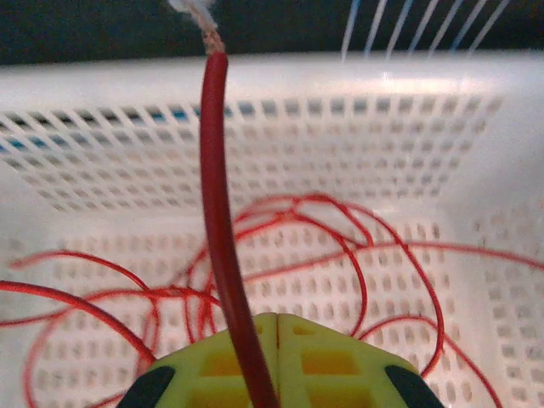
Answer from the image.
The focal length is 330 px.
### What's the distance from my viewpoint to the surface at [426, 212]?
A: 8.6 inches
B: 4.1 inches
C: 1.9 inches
A

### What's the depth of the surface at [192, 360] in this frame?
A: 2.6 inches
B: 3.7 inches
A

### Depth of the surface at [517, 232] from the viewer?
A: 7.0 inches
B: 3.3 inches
A

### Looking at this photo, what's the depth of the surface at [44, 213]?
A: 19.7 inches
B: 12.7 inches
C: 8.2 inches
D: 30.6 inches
C

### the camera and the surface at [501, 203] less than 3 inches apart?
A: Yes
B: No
B

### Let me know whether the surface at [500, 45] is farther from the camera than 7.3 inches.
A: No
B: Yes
B

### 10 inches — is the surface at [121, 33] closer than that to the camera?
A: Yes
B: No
A

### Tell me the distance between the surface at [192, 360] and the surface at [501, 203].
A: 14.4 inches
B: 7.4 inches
B

